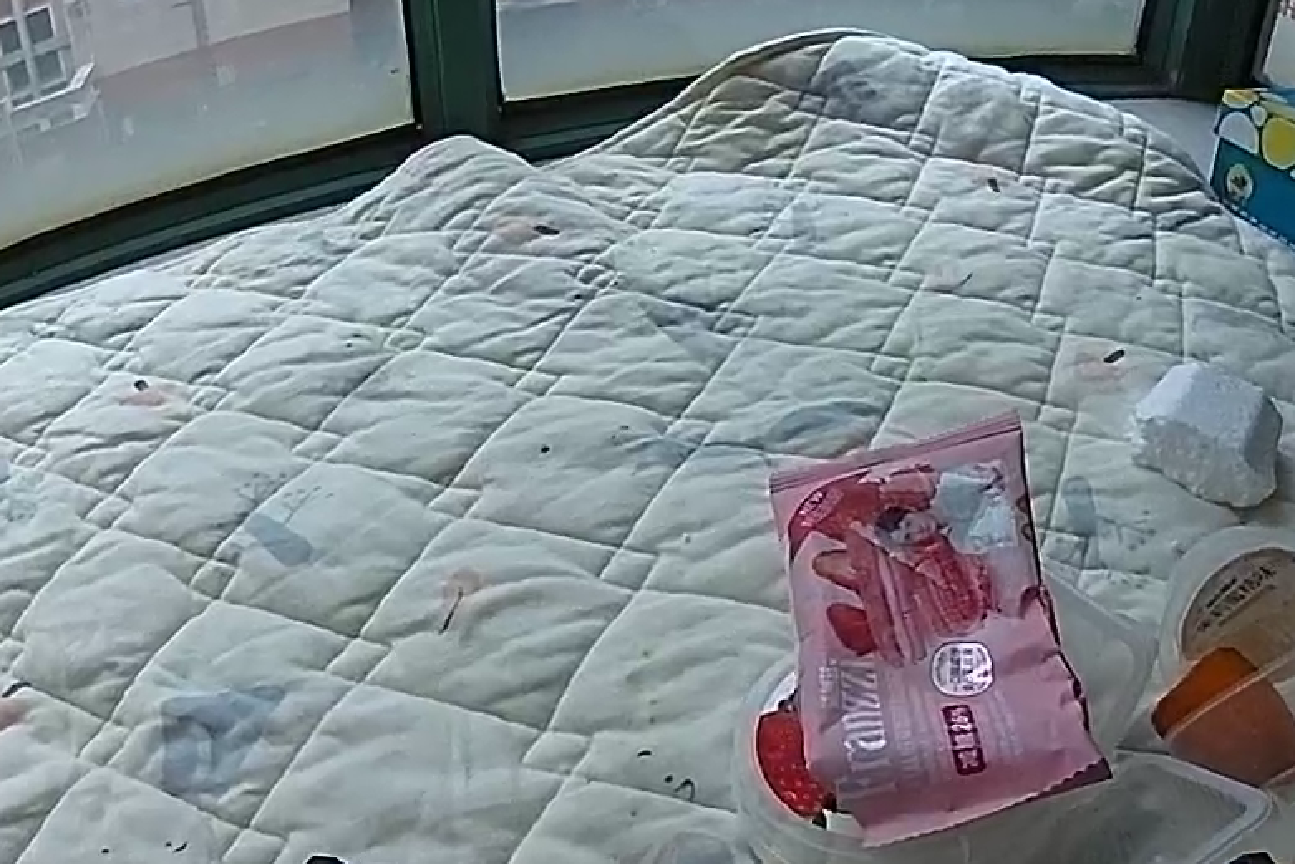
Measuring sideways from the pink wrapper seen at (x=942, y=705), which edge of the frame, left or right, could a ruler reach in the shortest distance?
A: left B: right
B
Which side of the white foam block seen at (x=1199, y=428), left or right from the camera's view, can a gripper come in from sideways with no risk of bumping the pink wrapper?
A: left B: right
B
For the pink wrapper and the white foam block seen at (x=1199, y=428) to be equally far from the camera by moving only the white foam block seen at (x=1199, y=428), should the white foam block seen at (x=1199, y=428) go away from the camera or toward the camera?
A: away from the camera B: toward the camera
B
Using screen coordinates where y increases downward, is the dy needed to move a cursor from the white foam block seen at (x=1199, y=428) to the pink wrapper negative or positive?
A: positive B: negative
A
